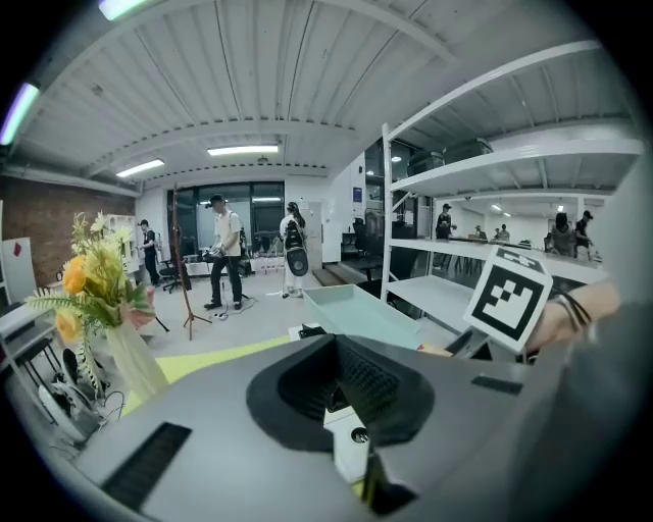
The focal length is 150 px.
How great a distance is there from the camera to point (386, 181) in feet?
3.604

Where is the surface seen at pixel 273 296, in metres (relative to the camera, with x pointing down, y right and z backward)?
(0.624, -0.964, -2.547)

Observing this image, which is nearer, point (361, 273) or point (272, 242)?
point (361, 273)

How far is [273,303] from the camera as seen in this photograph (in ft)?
7.499

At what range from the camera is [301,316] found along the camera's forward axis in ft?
6.404

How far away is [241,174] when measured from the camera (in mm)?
3395

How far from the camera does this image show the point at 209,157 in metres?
2.511

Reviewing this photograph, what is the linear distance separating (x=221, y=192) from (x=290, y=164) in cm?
202.5

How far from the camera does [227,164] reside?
3.043 m

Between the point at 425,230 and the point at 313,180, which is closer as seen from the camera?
the point at 313,180

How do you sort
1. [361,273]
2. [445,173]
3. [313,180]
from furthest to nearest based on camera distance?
[313,180] > [361,273] > [445,173]

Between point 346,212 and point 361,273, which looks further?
point 346,212

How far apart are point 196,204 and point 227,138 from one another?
92.34 inches

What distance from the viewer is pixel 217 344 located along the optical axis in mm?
1285

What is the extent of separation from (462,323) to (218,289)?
8.983 ft

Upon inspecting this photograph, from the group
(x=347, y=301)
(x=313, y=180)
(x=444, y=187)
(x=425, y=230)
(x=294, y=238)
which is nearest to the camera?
(x=347, y=301)

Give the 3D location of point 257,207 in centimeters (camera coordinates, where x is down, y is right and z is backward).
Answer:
(-144.8, -197.1, -387.9)

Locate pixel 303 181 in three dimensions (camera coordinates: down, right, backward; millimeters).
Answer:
(-2120, -706, -3877)

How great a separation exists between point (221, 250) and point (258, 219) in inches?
90.80

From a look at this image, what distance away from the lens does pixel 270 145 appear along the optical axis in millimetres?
2047

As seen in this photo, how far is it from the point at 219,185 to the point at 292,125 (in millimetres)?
2898

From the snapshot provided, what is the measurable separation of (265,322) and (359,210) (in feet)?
12.689

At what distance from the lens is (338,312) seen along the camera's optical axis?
325 millimetres
